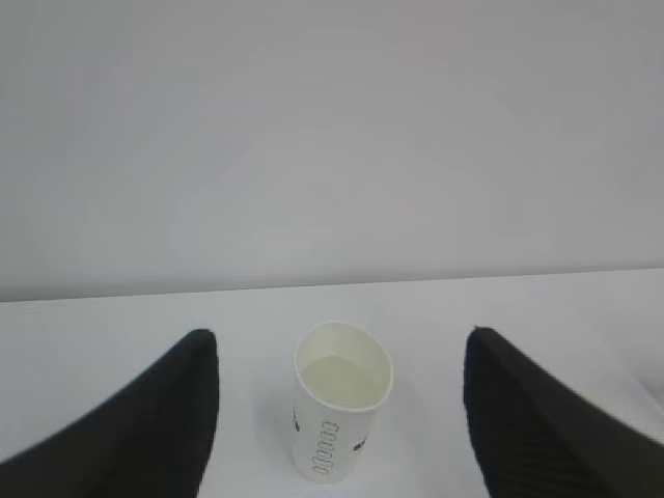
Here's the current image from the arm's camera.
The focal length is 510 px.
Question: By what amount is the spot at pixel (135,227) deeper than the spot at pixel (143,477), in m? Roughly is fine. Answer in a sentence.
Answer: The difference in camera distance, the spot at pixel (135,227) minus the spot at pixel (143,477), is 0.50 m.

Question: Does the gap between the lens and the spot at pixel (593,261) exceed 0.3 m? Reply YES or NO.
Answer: YES.

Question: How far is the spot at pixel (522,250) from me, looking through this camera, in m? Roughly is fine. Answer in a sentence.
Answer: The distance between the camera and the spot at pixel (522,250) comes out to 0.74 m.

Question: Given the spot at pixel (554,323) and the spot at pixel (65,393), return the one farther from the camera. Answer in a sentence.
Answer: As for the spot at pixel (554,323) and the spot at pixel (65,393), the farther away is the spot at pixel (554,323).

